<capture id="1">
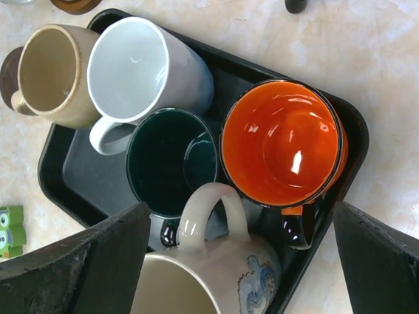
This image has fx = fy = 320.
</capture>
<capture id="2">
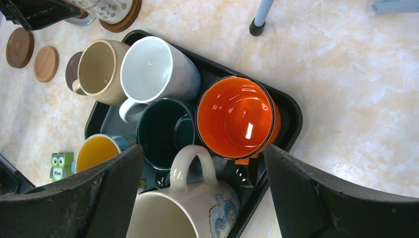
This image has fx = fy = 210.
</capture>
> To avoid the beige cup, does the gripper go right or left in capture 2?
right
